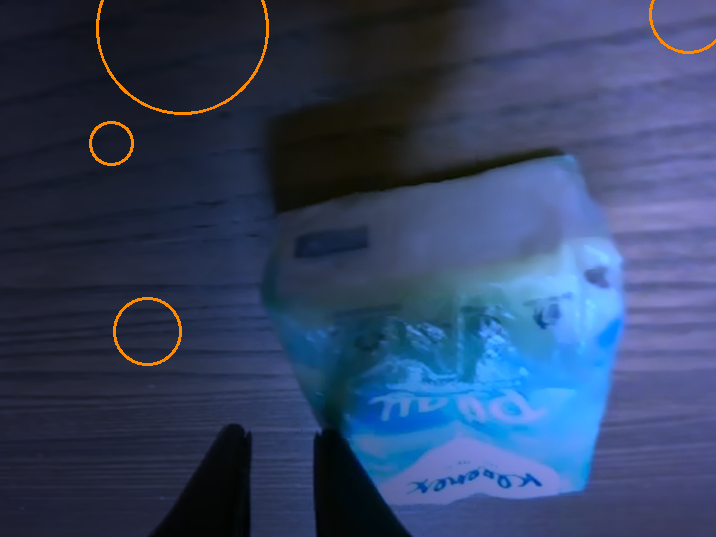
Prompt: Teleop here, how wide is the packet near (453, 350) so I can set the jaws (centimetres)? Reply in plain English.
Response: Something like 4.9 centimetres.

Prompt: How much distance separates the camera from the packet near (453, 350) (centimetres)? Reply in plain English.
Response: Close to 7.3 centimetres.

